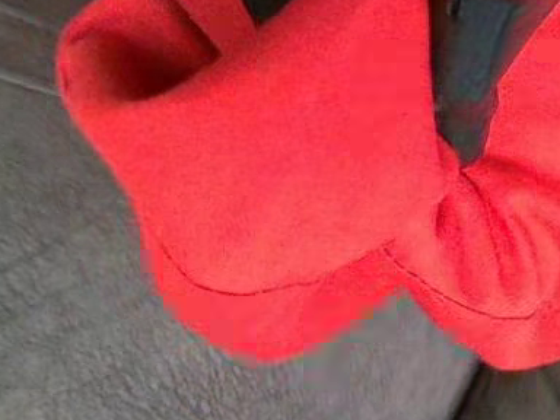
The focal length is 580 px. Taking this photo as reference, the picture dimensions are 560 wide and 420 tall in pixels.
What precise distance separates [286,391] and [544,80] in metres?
0.162

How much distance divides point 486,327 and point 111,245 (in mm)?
116

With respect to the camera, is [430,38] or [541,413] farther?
[541,413]

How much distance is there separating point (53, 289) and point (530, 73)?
0.142m

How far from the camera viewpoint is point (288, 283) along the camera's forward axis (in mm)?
70

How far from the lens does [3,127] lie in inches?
6.85

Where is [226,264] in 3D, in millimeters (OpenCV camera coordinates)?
(-6, 6, 68)

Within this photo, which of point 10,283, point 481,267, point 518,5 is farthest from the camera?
point 10,283

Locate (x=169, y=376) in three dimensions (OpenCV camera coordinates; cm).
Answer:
(-3.5, 5.5, 19.8)

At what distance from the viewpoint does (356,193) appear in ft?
0.210

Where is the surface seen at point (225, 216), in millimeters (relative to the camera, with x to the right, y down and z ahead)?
(-6, 1, 66)

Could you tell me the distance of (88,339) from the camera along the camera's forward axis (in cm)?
18.2

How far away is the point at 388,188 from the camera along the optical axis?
6.4 centimetres

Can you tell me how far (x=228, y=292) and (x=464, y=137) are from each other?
0.136 ft

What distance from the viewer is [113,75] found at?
0.241ft

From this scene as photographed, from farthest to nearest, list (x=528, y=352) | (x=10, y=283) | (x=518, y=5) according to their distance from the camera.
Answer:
1. (x=10, y=283)
2. (x=528, y=352)
3. (x=518, y=5)

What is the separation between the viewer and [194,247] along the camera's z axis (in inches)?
2.71

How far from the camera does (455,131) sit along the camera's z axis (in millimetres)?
78

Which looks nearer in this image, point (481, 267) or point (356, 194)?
point (356, 194)

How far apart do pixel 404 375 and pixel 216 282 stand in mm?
213

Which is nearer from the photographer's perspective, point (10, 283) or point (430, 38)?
point (430, 38)

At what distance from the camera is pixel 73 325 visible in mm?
179

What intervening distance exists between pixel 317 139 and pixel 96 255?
0.442 ft
